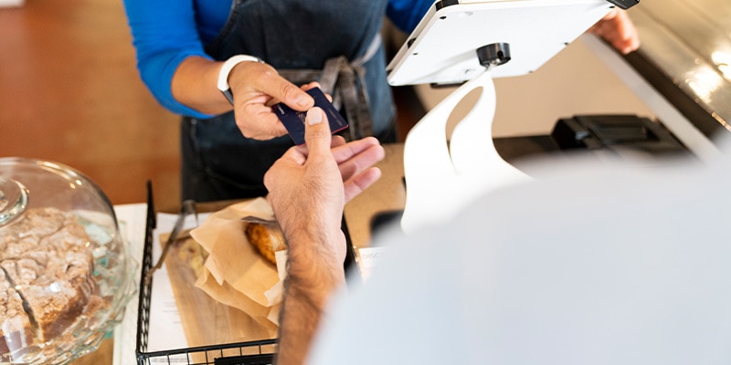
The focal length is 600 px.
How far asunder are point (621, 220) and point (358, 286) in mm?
147

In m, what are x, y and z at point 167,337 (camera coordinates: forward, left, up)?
(0.74, 0.24, -0.19)

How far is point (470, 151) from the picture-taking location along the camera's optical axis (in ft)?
2.57

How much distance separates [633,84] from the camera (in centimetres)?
97

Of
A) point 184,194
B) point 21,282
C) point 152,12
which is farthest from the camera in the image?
point 184,194

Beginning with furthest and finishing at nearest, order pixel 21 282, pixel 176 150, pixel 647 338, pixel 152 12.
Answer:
pixel 176 150 > pixel 152 12 > pixel 21 282 > pixel 647 338

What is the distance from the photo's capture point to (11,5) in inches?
119

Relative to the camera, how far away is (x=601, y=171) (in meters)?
0.33

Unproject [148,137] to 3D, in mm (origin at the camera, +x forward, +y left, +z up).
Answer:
(2404, 863, 180)

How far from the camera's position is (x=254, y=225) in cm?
81

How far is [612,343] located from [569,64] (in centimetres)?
121

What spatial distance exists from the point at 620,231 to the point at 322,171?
14.5 inches

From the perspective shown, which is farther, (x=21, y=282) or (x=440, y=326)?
(x=21, y=282)

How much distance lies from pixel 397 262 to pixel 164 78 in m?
0.75

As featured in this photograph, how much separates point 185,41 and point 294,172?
431 mm

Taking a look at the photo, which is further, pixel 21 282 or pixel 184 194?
pixel 184 194

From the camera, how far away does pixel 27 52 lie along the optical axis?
2711 millimetres

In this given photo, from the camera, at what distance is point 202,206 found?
0.94 m

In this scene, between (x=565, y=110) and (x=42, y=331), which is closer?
(x=42, y=331)

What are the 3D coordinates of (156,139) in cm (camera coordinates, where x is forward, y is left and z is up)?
(240, 83, 17)

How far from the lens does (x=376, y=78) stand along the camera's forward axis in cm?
119

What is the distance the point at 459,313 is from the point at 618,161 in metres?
0.67

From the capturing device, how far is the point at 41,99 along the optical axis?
246 cm
